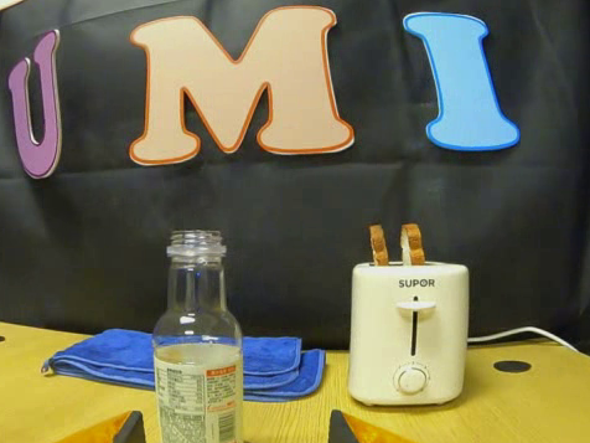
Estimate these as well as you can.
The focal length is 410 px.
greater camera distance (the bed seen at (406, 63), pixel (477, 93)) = no bed in view
cream toaster pixel = (408, 331)
line length pixel (113, 68) to pixel (52, 294) = 53.7 cm
